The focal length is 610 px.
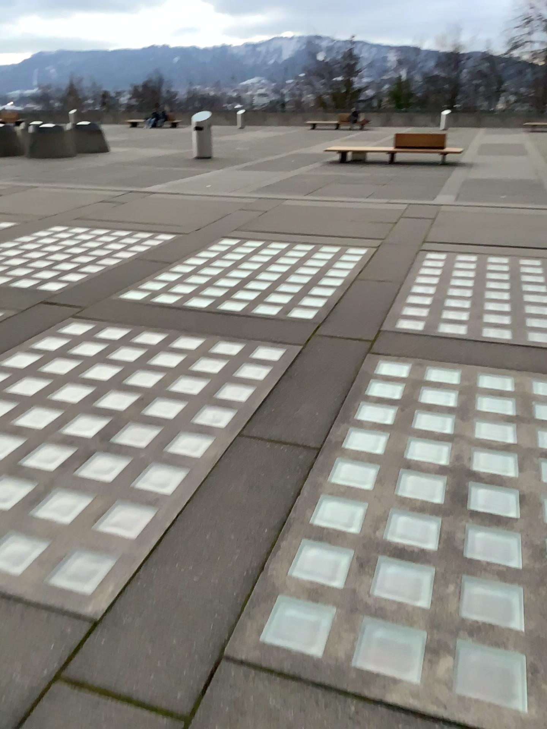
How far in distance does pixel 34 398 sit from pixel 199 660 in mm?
1889

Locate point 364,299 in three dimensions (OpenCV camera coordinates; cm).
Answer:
(68, -43, 450)

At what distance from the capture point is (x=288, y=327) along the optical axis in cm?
401

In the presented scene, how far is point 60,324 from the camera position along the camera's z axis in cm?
411

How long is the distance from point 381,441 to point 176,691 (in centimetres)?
146

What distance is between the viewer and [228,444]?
8.86 feet

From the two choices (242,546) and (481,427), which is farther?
(481,427)

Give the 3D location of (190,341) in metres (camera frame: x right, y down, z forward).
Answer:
(-0.51, -0.09, 3.79)

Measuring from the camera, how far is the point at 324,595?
6.24 ft

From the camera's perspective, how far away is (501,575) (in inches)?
77.3

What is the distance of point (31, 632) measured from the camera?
69.6 inches

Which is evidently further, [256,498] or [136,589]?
[256,498]

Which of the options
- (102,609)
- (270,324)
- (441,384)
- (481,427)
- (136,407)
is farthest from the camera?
(270,324)

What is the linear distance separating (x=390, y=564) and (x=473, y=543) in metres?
0.31

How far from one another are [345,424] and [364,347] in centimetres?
94

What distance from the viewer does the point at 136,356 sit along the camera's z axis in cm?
360

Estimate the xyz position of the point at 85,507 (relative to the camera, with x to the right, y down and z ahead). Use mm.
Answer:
(-709, 571, 2307)

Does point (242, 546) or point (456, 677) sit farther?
point (242, 546)

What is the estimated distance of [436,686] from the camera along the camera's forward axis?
1.60m

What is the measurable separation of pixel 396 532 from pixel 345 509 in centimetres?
21

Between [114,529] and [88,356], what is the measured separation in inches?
64.9

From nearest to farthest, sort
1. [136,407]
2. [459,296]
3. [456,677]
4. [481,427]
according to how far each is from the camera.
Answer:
1. [456,677]
2. [481,427]
3. [136,407]
4. [459,296]

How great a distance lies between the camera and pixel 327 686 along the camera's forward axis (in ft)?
5.22
